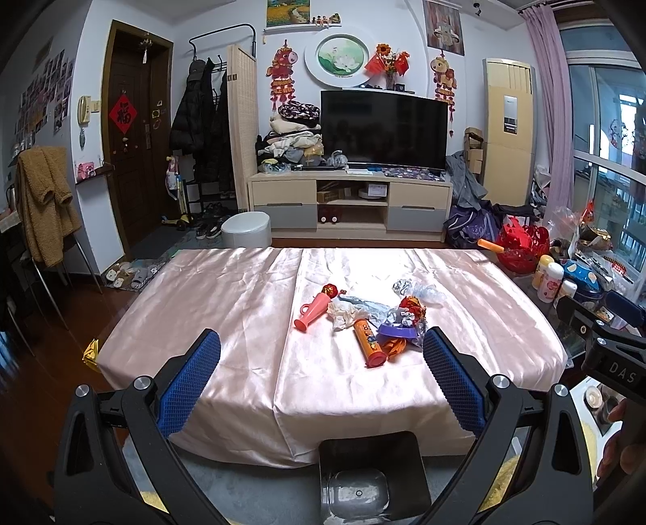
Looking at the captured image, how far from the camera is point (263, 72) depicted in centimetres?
172.7

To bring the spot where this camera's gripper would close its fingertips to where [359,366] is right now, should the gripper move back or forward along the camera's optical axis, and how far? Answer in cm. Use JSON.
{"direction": "forward", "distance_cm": 25.7}

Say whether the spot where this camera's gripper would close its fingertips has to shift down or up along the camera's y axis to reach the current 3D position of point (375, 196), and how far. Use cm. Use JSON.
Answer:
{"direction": "up", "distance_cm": 50.4}

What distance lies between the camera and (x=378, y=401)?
1.063 ft

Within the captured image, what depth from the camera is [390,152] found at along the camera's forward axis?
189.7 centimetres

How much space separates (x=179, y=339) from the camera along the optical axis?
16.58 inches

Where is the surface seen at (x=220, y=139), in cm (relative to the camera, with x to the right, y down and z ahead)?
(-87.7, -102.3, 179.6)

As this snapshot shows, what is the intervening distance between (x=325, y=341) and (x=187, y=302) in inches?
13.77

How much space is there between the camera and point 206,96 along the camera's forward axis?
166.8 cm

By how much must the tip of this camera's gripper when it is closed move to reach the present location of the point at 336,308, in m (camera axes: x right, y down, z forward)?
(0.024, 0.061, 0.362)

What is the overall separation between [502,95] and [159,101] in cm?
318.6

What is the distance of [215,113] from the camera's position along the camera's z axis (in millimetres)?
1743

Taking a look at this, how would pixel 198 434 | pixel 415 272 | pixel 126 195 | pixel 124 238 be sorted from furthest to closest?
1. pixel 126 195
2. pixel 124 238
3. pixel 415 272
4. pixel 198 434

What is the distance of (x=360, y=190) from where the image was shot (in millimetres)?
1823

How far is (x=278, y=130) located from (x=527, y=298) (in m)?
1.96

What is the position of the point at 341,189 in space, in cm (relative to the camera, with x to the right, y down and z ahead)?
(13.1, -53.5, 183.4)

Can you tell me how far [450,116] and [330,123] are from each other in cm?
115.4

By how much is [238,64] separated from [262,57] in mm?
655

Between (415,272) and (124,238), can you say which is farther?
(124,238)

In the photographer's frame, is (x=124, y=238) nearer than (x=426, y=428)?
No

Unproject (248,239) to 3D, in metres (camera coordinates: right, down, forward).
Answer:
(-0.440, -0.122, 1.403)

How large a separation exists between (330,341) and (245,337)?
162 mm

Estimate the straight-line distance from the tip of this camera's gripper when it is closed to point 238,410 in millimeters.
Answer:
304

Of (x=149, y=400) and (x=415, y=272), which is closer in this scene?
(x=149, y=400)

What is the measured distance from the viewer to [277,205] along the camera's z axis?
177.5 cm

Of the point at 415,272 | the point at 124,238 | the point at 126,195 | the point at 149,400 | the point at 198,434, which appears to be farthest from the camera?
the point at 126,195

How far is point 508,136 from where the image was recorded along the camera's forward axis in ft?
4.74
